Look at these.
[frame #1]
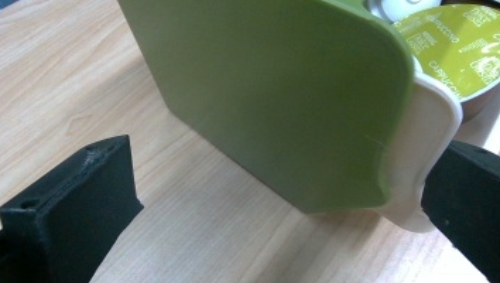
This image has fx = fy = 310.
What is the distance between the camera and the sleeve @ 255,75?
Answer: 11 centimeters
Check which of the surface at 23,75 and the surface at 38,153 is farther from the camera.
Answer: The surface at 23,75
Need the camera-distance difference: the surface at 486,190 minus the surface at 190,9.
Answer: -4 centimeters
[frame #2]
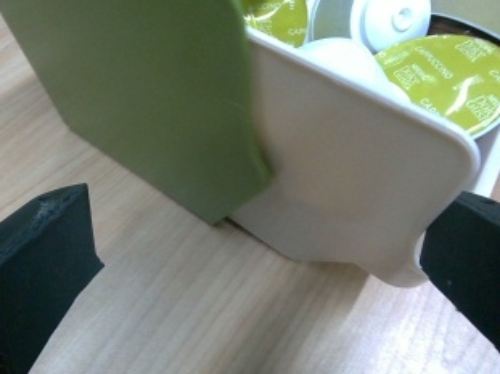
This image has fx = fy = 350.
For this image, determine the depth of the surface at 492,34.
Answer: 16 centimeters
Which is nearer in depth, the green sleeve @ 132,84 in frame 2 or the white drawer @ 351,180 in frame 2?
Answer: The white drawer
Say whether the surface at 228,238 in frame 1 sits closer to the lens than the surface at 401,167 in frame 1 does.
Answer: No
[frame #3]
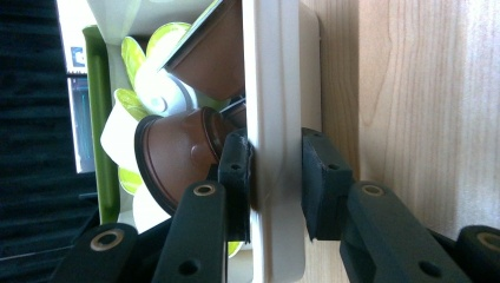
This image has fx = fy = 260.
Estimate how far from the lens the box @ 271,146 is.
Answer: 9 centimeters
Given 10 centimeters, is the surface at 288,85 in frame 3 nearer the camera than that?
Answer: Yes
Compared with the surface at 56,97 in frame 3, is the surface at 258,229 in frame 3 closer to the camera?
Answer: Yes
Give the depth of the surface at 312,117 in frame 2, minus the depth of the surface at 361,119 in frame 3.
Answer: -4 centimeters
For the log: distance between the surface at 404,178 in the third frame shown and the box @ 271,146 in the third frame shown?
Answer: 5 centimeters
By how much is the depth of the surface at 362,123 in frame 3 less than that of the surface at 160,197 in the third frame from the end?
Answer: 7 centimeters
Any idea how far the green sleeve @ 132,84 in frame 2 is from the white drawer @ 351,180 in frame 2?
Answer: 8 centimeters
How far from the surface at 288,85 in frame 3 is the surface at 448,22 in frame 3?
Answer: 5 centimeters
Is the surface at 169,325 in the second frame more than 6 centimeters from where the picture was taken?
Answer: Yes
